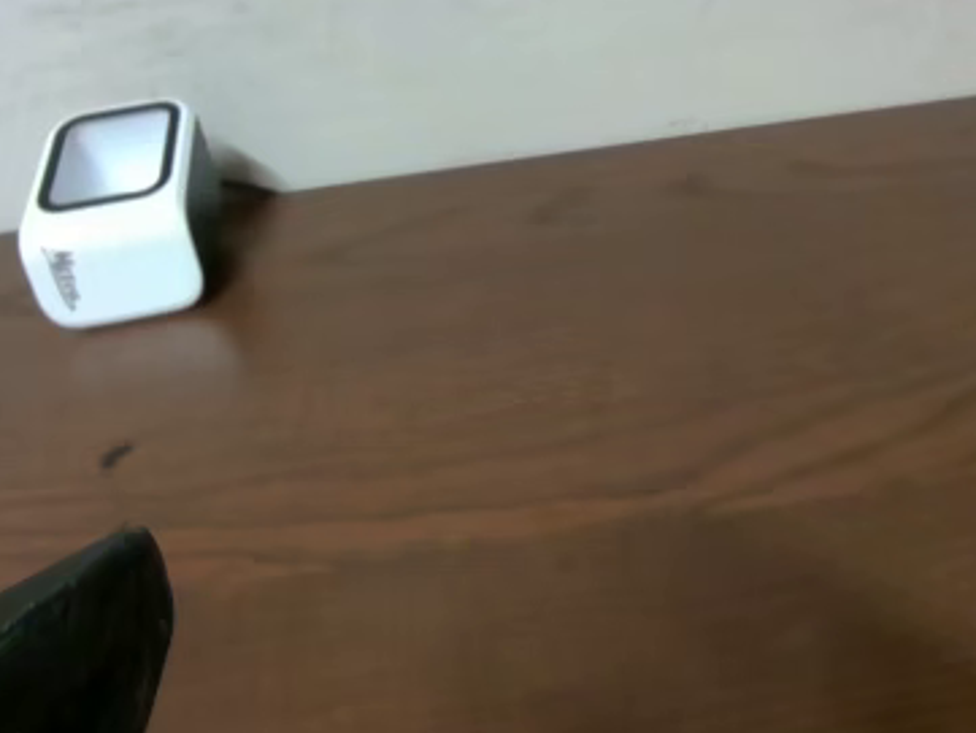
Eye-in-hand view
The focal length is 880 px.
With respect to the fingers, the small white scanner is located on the left.
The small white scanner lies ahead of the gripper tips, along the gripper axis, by 36.1 centimeters.
